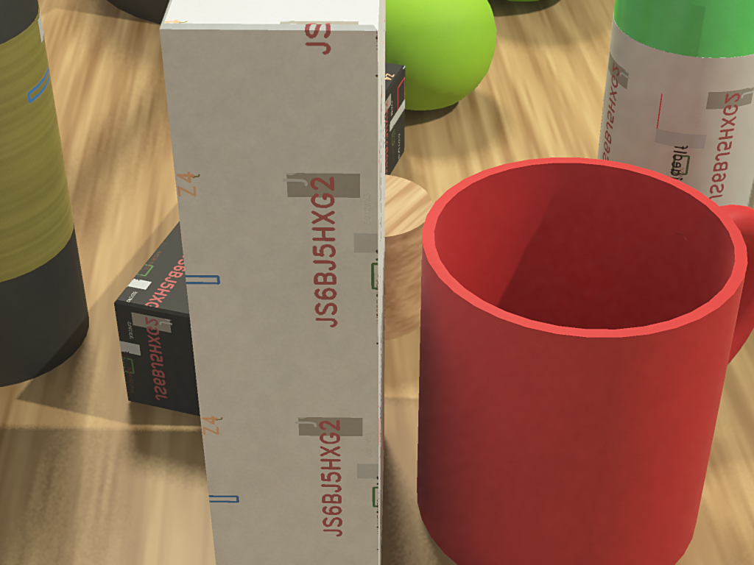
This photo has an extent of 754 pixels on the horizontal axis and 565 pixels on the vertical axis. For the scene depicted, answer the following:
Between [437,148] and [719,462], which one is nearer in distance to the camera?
[719,462]

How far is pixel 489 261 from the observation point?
377mm

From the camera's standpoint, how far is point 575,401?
1.026ft

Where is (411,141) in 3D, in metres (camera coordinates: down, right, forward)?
(-0.059, 0.014, 0.554)

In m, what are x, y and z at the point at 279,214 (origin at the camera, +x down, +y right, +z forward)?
(-0.013, -0.019, 0.259)

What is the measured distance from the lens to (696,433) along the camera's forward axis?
33.4 centimetres

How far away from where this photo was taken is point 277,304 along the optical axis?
0.272 m

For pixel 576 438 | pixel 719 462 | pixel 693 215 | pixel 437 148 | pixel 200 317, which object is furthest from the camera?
pixel 437 148

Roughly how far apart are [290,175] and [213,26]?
3.3 centimetres

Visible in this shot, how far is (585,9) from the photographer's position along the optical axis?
661 mm

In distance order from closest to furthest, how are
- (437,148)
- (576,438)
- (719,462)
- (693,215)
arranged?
(576,438) → (693,215) → (719,462) → (437,148)

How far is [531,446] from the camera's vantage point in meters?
0.324

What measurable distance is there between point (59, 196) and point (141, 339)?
0.173ft

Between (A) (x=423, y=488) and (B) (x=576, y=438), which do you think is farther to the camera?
(A) (x=423, y=488)

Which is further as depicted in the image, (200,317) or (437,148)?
(437,148)

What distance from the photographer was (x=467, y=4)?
54.3 centimetres

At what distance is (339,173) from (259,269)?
2.8 cm

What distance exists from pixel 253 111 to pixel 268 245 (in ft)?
0.098

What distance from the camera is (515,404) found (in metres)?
0.319

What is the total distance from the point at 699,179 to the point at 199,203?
214mm

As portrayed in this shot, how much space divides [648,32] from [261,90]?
19.3 centimetres

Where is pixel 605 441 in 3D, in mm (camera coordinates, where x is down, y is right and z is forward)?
(38, 55, 320)

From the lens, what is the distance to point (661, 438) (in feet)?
1.065
